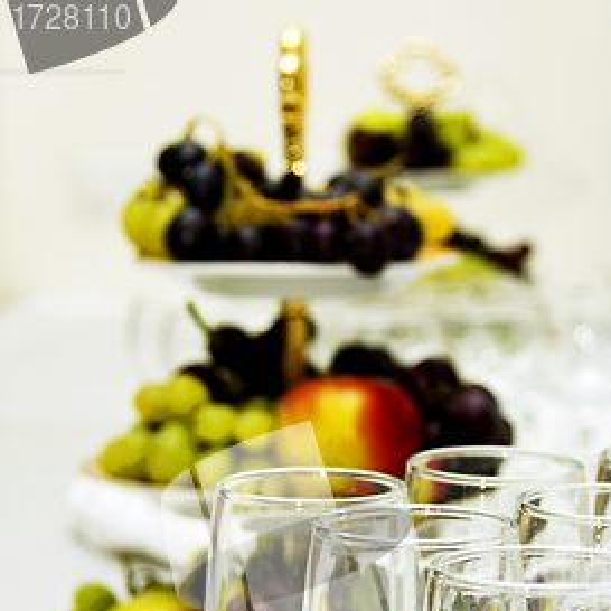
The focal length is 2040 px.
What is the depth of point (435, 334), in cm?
125.5
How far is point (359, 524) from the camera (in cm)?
57.1
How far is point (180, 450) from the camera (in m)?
0.999
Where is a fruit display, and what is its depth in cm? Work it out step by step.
Location: (323, 399)
Edge pixels: (104, 448), (493, 399)
Span in the image = √((493 - 104)² + (448 - 399)²) = 392 px
True span ≈ 19.2 cm
Distance from the camera = focal length · true span / span in the image = 2040 · 19.2 / 392 = 99.9 cm
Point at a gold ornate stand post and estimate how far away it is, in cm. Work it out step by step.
Location: (294, 166)
Edge pixels: (294, 27), (294, 381)
Span in the image = 381 - 27 = 354 px
True span ≈ 17.2 cm
Distance from the camera = focal length · true span / span in the image = 2040 · 17.2 / 354 = 99.1 cm
